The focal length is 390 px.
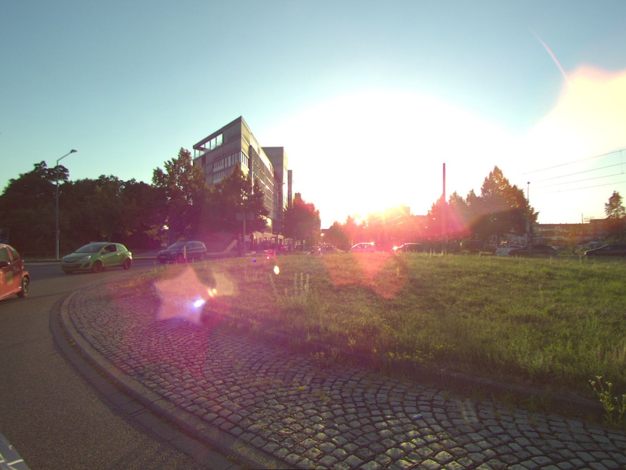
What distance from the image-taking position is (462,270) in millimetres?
13247

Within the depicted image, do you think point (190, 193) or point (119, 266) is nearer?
point (119, 266)

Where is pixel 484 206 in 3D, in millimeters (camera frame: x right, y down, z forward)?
(30004, -4874, 69930)

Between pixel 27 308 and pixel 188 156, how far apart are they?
143ft

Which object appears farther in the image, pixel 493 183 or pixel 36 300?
pixel 493 183

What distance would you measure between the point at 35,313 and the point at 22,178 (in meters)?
81.5

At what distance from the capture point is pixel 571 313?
20.7 feet

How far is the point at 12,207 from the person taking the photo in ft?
178

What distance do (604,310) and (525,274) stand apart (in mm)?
5777

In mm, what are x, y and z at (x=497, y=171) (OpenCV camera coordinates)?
(32419, -10877, 70475)

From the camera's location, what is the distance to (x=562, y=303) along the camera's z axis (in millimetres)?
7182

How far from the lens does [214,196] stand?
5207 cm

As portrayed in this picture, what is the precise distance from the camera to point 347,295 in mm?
8582

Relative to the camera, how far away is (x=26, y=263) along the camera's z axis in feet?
34.3

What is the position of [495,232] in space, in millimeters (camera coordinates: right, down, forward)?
(31708, -464, 69969)

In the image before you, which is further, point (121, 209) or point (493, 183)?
point (493, 183)

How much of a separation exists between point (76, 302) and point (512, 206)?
69303 millimetres

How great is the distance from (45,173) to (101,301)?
76.0 metres

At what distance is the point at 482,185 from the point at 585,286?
68.4 metres

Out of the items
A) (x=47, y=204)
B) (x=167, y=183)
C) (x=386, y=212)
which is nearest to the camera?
(x=167, y=183)

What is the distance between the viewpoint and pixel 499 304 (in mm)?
7224

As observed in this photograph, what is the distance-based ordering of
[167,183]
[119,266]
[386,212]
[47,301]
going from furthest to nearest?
1. [386,212]
2. [167,183]
3. [119,266]
4. [47,301]

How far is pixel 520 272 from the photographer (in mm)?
12972
